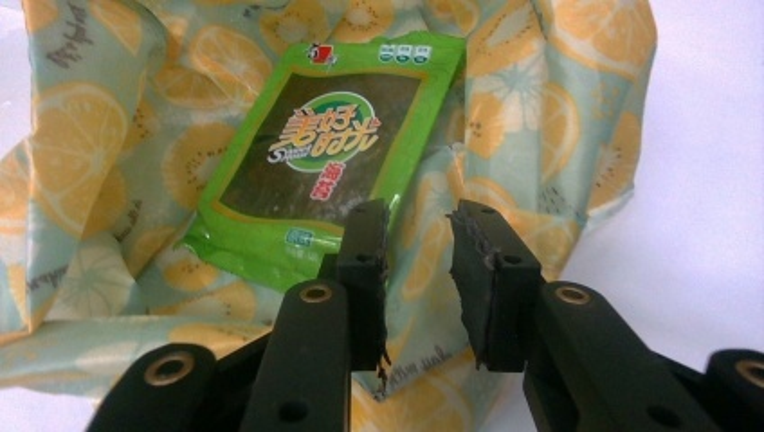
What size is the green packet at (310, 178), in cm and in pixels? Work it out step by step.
Physical span ≈ 13.7 cm
Opposite edges: (266, 285), (367, 44)
Span in the image = √((367 − 266)² + (285 − 44)²) = 261 px
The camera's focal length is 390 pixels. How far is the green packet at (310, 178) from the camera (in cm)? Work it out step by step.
Depth = focal length × physical span / span in the image = 390 × 13.7 / 261 = 20.5 cm
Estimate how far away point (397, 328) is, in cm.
12.4
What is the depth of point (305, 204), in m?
0.176
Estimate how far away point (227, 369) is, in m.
0.062
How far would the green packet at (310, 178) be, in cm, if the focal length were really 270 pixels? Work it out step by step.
Depth = focal length × physical span / span in the image = 270 × 13.7 / 261 = 14.2 cm
